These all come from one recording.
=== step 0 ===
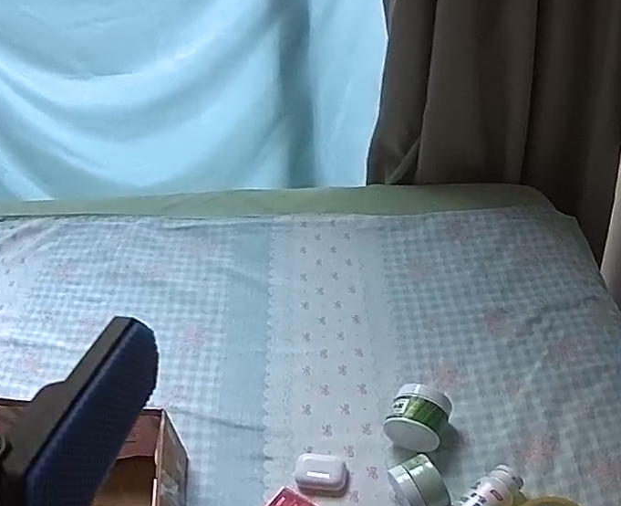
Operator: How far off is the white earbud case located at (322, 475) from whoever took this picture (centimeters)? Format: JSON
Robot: {"estimate_cm": 62.1}
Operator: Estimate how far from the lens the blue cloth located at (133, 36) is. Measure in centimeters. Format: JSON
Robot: {"estimate_cm": 109.4}
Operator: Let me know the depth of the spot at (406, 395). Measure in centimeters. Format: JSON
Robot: {"estimate_cm": 63.3}
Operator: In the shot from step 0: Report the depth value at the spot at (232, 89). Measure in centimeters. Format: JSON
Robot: {"estimate_cm": 116.8}
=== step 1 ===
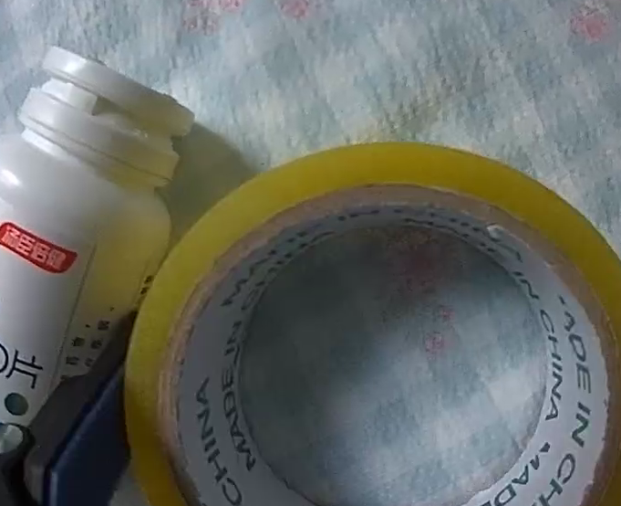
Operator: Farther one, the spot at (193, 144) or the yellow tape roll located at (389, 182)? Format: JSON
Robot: {"estimate": "spot at (193, 144)"}
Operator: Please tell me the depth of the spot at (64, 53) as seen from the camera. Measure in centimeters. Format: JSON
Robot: {"estimate_cm": 10.4}
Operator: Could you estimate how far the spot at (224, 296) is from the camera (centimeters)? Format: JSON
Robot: {"estimate_cm": 10.1}
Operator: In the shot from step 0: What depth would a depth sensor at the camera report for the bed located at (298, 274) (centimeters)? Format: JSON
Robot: {"estimate_cm": 88.8}
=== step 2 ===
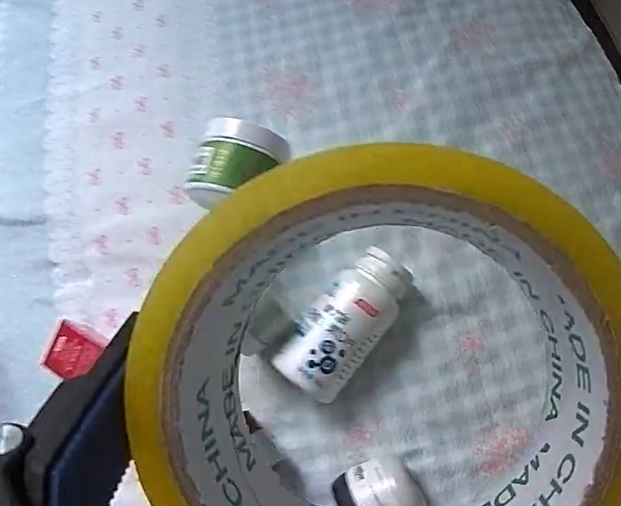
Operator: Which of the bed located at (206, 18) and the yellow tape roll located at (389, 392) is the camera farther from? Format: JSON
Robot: {"estimate": "bed"}
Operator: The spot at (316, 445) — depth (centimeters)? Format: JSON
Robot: {"estimate_cm": 38.3}
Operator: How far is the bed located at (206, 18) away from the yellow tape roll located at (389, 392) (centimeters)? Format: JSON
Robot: {"estimate_cm": 37.0}
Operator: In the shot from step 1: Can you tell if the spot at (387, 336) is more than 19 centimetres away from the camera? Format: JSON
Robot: {"estimate": false}
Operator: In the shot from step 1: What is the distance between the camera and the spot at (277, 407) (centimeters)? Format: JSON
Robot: {"estimate_cm": 13.1}
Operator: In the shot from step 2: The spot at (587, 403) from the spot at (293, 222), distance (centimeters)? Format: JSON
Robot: {"estimate_cm": 6.7}
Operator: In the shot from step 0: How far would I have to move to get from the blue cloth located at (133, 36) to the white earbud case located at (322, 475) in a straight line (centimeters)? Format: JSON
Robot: {"estimate_cm": 93.8}
